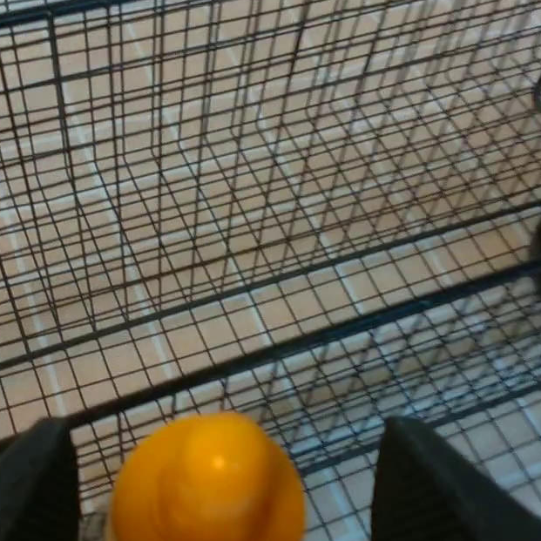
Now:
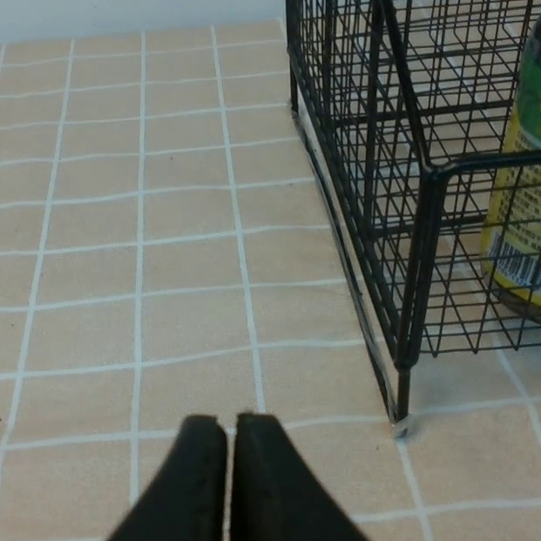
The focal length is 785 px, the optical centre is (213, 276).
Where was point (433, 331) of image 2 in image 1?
out of view
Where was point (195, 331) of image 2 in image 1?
out of view
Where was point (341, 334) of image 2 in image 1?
out of view
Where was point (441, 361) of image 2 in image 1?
out of view
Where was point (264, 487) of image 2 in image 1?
on the gripper
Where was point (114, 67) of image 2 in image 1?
out of view
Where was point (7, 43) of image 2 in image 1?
out of view
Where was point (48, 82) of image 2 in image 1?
out of view
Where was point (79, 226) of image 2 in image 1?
out of view
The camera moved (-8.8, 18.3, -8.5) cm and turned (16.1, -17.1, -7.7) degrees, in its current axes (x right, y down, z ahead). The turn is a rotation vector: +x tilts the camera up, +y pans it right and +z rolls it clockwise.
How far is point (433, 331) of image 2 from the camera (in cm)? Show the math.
In image 1: out of view, so can't triangulate
Estimated depth ≈ 32.4 cm
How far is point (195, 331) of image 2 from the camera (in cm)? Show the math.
In image 1: out of view, so can't triangulate
Estimated depth ≈ 33.3 cm
